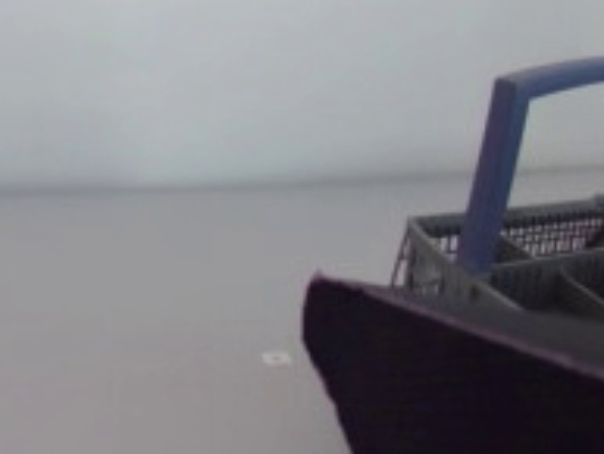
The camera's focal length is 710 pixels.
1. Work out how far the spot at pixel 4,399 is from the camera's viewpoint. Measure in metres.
0.391 metres
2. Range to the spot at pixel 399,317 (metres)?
0.101 metres
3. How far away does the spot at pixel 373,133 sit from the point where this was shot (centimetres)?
88.2 centimetres
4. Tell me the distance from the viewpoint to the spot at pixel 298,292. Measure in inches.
22.6 inches
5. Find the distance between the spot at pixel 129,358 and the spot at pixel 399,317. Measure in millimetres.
386 millimetres
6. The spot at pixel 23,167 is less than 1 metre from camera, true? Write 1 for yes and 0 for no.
1
